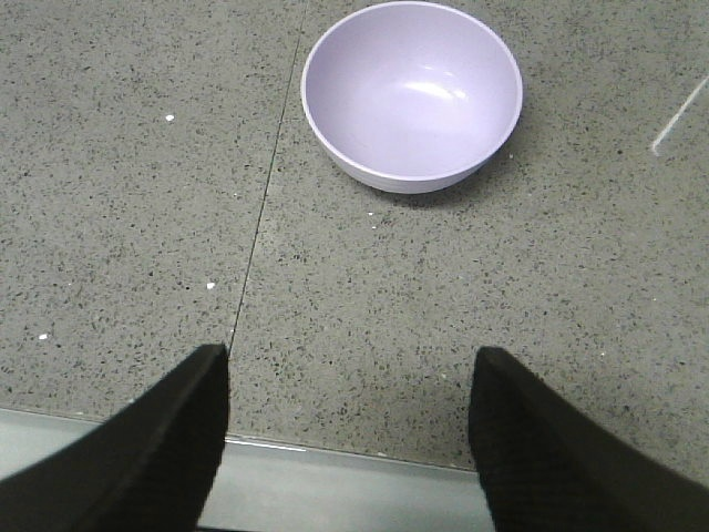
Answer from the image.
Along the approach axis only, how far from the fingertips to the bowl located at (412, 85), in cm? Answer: Approximately 29.5 centimeters
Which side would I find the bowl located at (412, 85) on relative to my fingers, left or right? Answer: Right
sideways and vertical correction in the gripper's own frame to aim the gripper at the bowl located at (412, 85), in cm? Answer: Right by 4.3 centimeters, up by 3.9 centimeters
